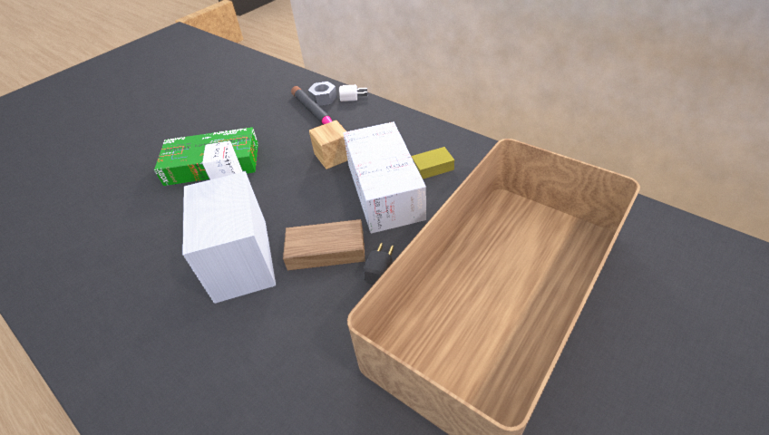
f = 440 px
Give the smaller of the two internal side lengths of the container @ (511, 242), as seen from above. 14 cm
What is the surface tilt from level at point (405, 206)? 90°
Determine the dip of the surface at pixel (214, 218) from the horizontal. 0°
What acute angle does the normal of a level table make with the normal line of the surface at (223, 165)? 90°
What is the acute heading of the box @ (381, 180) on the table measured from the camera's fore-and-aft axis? 10°
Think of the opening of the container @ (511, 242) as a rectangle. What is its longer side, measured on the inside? 28 cm
